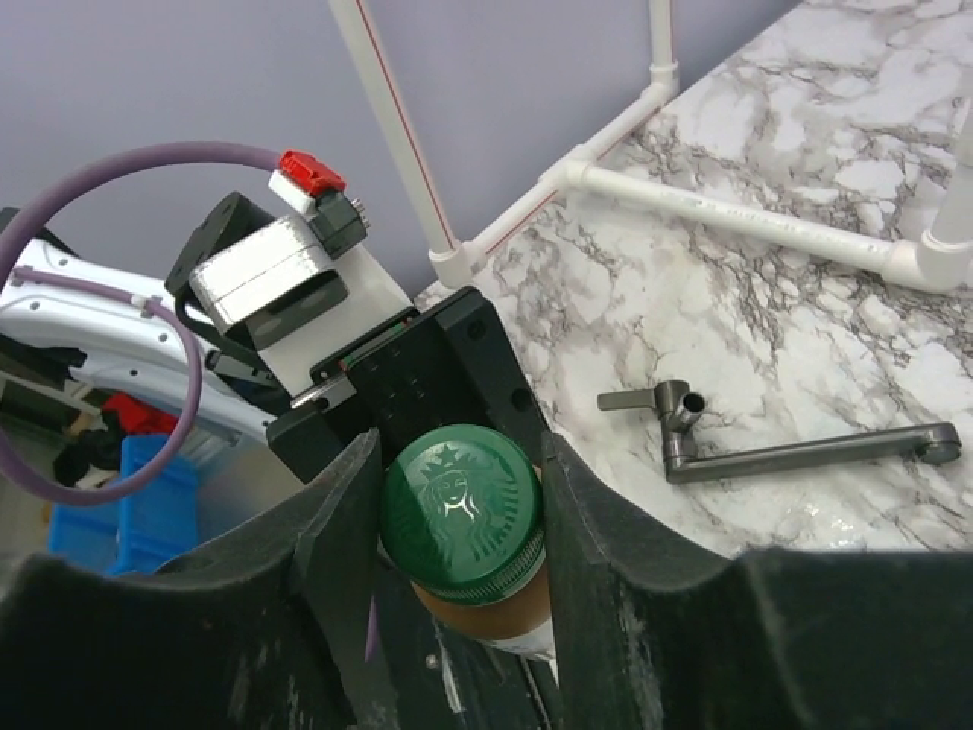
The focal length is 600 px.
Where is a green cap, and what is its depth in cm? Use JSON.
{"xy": [461, 528], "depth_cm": 12.3}
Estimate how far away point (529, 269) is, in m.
0.708
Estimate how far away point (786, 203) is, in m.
0.563
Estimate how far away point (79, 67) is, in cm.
51.8
